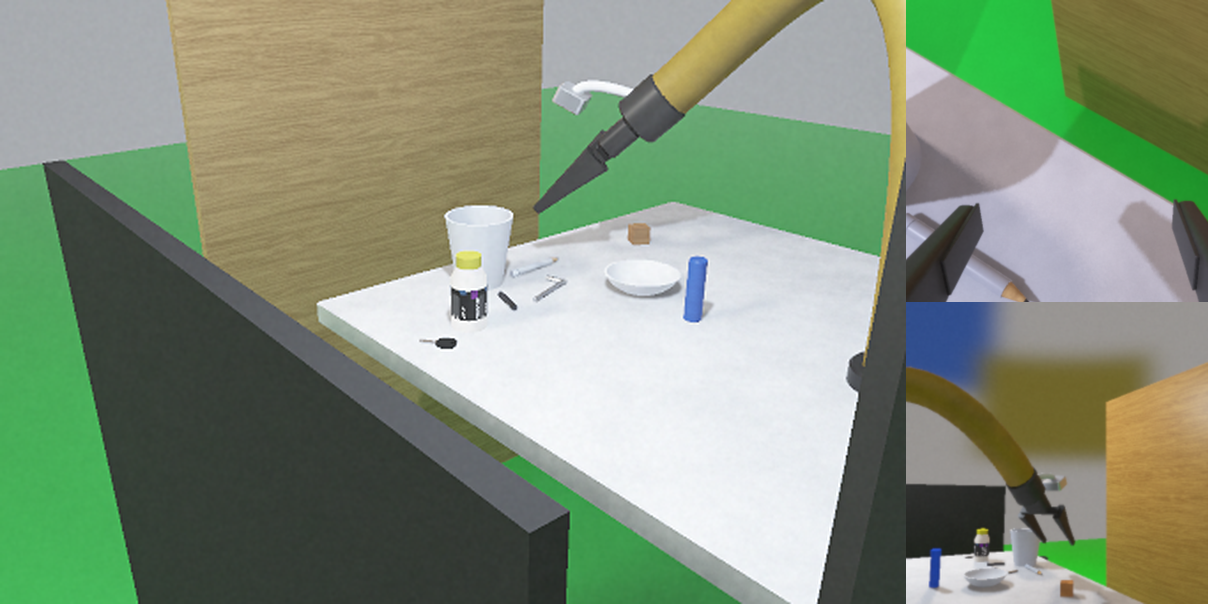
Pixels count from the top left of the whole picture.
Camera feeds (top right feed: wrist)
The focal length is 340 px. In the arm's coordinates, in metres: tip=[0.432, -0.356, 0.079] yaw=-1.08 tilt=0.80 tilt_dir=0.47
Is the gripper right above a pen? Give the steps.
Pen: at (973, 266)
Spot straight below the gripper: (1083, 243)
Error right in the picture ≈ -0.059 m
Error up in the picture ≈ -0.011 m
Picture right, in the arm's axes = (cos(yaw), sin(yaw)) = (cos(-1.08), sin(-1.08)) = (0.471, -0.882)
Picture up, in the arm's axes = (-sin(yaw), cos(yaw)) = (0.882, 0.471)
Move = error right * picture right + error up * picture up = -0.059 * (0.471, -0.882) + (-0.011) * (0.882, 0.471) = (-0.037, 0.047) m
Target = tip + move = (0.432, -0.356) + (-0.037, 0.047) = (0.395, -0.309) m
Length of the move = sqrt((-0.037)^2 + 0.047^2) = 0.060 m
Lined up (within 0.02 m)? 0.060 >= 0.02, so no
